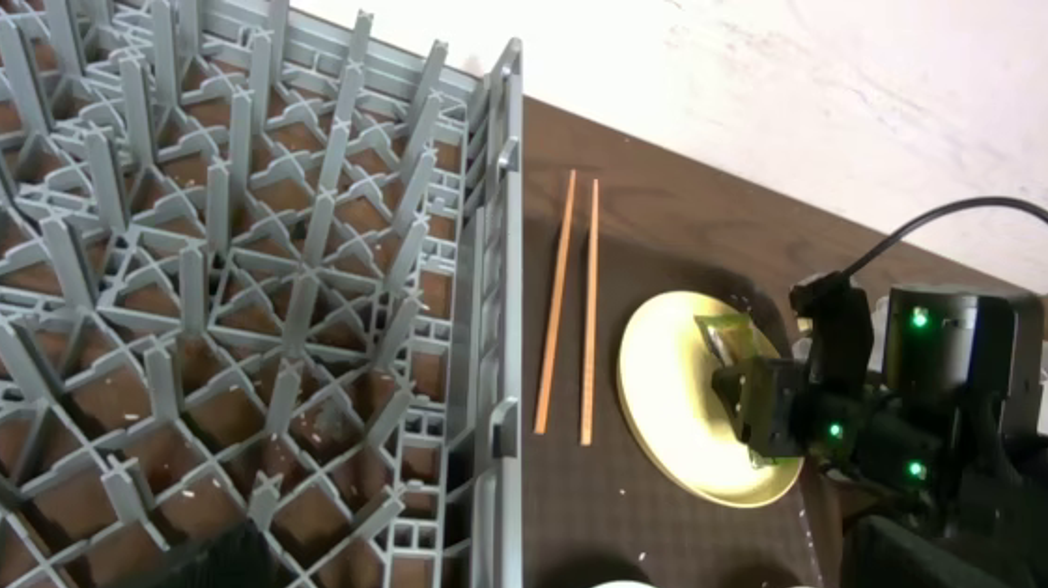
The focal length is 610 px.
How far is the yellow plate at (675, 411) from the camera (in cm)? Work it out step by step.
Actual span ~ 17.7 cm
Opposite edges: (651, 299), (744, 506)
Span in the image = sqrt((744 - 651)**2 + (506 - 299)**2) = 227 px
Distance from the camera = focal length * actual span / span in the image = 610 * 17.7 / 227 = 47.6 cm
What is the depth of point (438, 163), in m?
0.484
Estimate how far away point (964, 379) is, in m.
0.311
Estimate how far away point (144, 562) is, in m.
0.286
